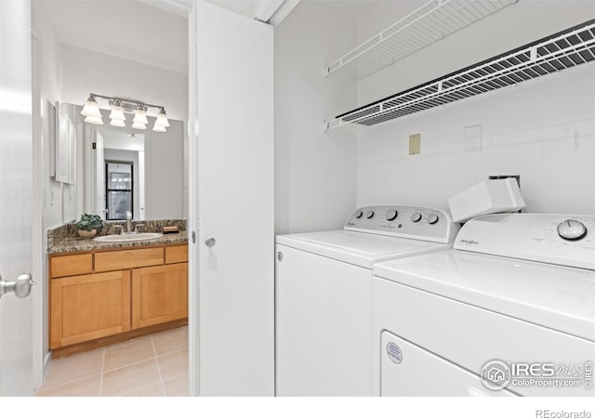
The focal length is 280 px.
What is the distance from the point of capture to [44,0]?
2.03 metres

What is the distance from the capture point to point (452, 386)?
721 mm

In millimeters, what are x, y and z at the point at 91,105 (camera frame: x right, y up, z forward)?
(-1876, 944, 2594)

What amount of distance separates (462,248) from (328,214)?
0.82 meters

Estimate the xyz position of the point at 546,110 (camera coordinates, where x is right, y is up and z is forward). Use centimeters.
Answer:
(100, 40, 114)

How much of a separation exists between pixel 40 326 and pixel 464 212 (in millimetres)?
2610

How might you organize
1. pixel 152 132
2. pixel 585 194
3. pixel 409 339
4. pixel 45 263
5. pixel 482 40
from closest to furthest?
pixel 409 339 → pixel 585 194 → pixel 482 40 → pixel 45 263 → pixel 152 132

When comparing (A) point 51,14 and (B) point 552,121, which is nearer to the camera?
(B) point 552,121

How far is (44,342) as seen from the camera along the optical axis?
6.54 feet

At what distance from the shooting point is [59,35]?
8.00 ft

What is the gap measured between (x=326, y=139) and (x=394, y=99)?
1.76 ft

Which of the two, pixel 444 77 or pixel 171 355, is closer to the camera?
pixel 444 77

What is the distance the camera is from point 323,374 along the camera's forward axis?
120 centimetres

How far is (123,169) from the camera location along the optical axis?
9.62ft

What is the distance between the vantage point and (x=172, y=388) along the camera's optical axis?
5.90ft

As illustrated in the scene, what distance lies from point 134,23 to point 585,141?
2977 millimetres

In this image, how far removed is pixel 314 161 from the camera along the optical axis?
1766mm

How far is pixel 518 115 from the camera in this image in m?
1.22

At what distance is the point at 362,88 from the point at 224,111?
102 centimetres

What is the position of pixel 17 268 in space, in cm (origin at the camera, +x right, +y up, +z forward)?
(-75, -16, 76)

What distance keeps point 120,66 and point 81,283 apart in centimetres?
209

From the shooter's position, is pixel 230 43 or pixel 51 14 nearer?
pixel 230 43

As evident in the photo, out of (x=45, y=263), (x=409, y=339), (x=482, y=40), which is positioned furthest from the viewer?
(x=45, y=263)
